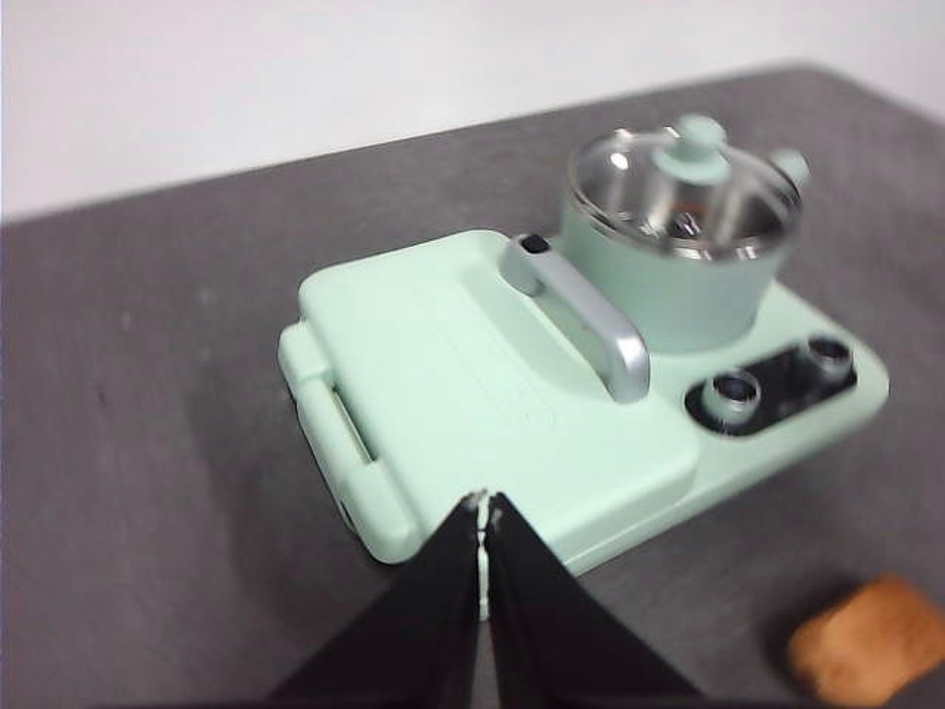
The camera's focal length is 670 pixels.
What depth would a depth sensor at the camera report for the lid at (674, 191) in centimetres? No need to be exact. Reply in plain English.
Close to 45 centimeters.
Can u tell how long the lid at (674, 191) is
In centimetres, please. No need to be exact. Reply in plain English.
Probably 16 centimeters.
